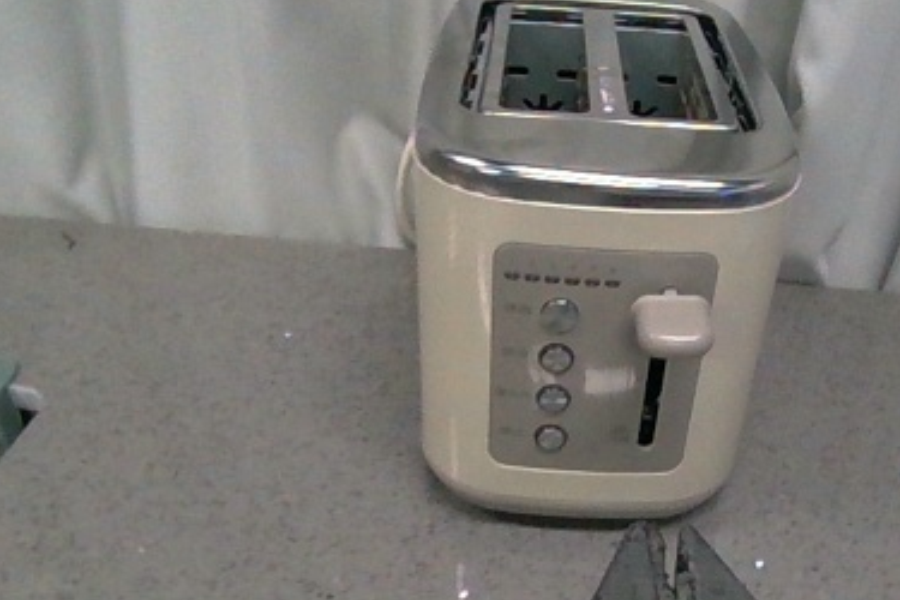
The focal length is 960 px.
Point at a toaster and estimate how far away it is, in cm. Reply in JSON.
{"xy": [601, 176], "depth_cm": 33.6}
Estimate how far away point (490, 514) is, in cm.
45.5
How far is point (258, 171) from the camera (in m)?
0.639
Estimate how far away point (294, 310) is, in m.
0.595
